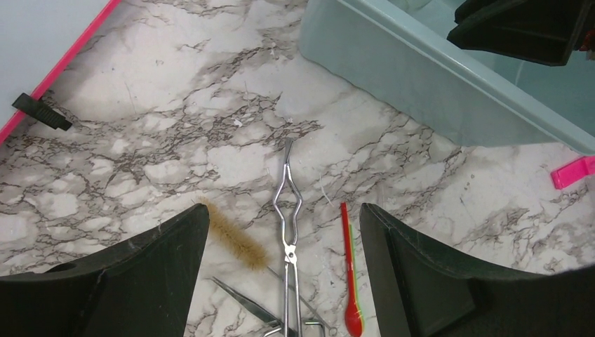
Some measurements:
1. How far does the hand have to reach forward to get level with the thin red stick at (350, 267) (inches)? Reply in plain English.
The approach-axis offset between the TCP and the thin red stick at (350, 267) is 2 inches.
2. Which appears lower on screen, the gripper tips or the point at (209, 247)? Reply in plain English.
In the camera image, the point at (209, 247) appears lower than the gripper tips.
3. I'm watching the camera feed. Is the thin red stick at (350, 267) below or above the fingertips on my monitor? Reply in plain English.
In the picture, the thin red stick at (350, 267) is below the fingertips.
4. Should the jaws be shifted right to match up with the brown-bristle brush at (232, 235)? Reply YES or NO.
NO
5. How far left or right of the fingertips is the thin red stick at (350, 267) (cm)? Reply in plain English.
The left-right offset of the thin red stick at (350, 267) with respect to the end effector is 6 centimetres to the right.
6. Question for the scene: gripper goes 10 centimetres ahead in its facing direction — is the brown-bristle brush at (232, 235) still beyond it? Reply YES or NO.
NO
